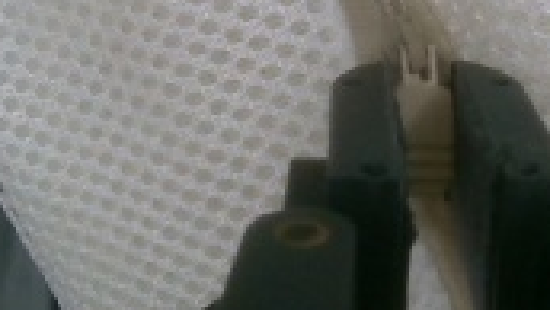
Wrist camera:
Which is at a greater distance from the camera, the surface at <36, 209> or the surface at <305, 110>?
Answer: surface at <36, 209>
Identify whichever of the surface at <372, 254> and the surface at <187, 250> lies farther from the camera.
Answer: surface at <187, 250>
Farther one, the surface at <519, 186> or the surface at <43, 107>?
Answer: surface at <43, 107>
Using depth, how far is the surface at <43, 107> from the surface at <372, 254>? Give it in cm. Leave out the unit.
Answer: 6.7
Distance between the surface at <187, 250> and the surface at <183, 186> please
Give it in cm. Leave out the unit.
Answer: 1.0
